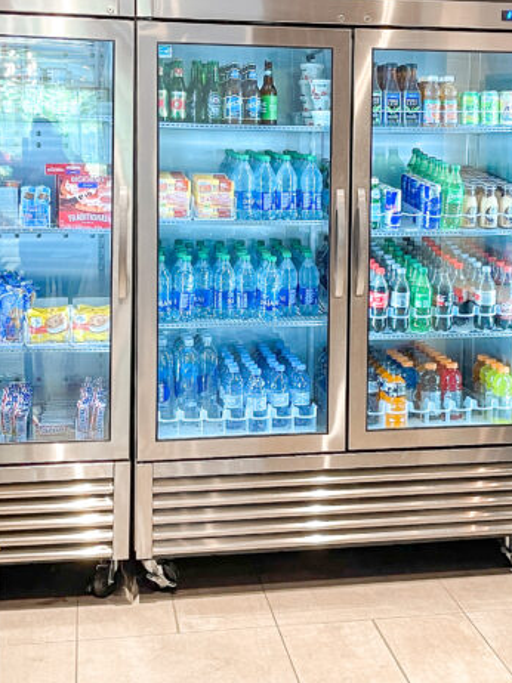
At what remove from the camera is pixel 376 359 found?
3.89m

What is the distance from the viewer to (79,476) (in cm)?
348

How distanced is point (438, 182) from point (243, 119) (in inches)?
27.0

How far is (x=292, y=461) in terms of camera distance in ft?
11.7

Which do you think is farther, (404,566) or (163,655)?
(404,566)

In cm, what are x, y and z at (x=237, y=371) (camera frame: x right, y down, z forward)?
(-6, 10, 368)

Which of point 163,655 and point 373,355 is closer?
point 163,655

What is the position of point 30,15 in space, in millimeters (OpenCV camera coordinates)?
(-666, -964, 3217)

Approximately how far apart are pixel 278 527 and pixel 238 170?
3.79ft

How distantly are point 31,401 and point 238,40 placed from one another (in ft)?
4.42

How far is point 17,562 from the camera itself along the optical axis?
3.52 metres

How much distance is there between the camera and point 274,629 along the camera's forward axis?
3.36 meters

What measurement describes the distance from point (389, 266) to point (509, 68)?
0.79 meters

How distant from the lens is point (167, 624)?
3405 mm

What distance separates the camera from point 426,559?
3.88 meters

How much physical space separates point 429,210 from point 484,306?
39 centimetres

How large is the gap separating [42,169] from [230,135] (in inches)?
25.7

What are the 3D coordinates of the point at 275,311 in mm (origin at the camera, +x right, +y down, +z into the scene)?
(67, -103, 3623)

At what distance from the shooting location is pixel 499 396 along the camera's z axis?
3.75 meters

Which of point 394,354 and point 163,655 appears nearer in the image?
point 163,655

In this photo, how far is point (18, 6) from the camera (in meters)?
3.21
